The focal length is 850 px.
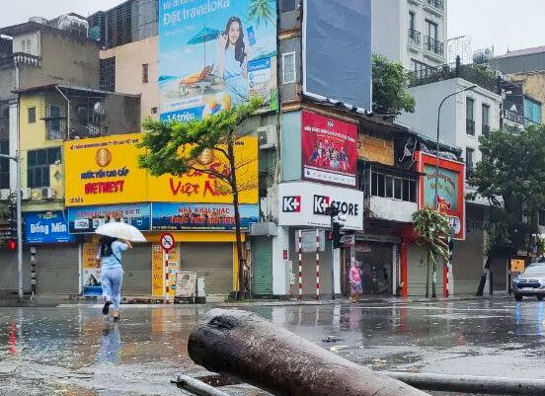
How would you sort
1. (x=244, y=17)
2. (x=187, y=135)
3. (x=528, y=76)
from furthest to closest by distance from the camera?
(x=528, y=76) → (x=244, y=17) → (x=187, y=135)

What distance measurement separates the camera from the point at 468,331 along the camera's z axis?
12690mm

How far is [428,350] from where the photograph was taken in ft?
31.1

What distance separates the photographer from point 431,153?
40.9 m

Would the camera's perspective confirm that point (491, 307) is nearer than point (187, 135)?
Yes

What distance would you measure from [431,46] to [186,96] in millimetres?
18063

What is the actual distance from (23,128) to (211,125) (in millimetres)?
13230

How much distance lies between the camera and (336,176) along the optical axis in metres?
34.6

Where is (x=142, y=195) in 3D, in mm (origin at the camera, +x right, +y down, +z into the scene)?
(-4926, -59, 33380)

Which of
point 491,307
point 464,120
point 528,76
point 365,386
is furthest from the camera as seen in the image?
point 528,76

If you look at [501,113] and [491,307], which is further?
[501,113]

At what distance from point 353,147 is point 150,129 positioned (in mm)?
9522

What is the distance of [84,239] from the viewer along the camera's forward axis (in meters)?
35.0

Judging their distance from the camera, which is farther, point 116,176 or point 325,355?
point 116,176

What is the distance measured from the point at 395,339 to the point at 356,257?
26.4 meters

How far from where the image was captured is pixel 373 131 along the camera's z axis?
37.6 m

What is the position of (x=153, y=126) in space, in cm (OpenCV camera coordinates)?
(-399, -236, 2981)

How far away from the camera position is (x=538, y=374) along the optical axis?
700 cm

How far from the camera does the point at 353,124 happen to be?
1412 inches

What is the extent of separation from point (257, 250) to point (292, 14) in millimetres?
9355

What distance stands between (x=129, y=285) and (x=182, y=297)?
255cm

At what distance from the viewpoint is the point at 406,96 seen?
134ft

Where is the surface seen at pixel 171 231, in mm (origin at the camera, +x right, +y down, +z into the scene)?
(-3850, 1334, 33215)
